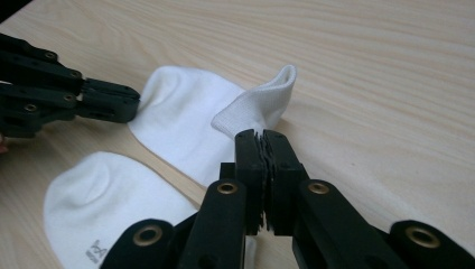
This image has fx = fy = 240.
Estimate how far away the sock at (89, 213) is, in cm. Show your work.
Real size ≈ 8.8 cm
Edges: (47, 236), (158, 176)
Apparent size = √((158 - 47)² + (236 - 176)²) = 126 px
Depth = focal length × real size / apparent size = 240 × 8.8 / 126 = 16.8 cm
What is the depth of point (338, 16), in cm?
21.5
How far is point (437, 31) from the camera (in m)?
0.19
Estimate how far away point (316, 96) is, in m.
0.18
